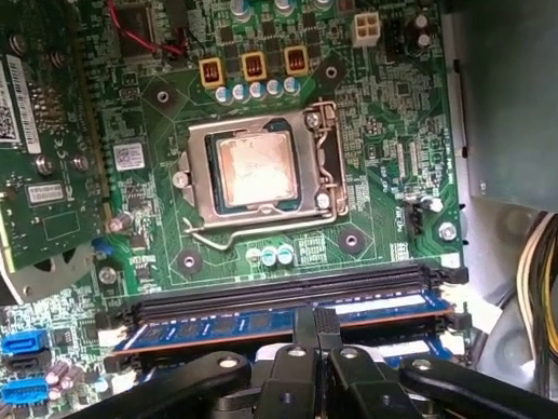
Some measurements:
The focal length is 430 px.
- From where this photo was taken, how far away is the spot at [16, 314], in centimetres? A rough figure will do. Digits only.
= 20
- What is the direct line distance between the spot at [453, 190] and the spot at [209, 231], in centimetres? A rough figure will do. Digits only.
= 11
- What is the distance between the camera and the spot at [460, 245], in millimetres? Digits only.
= 194
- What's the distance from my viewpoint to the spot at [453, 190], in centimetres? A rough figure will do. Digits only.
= 19
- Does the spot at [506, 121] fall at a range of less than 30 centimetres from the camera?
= Yes.
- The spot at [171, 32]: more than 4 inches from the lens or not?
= Yes.
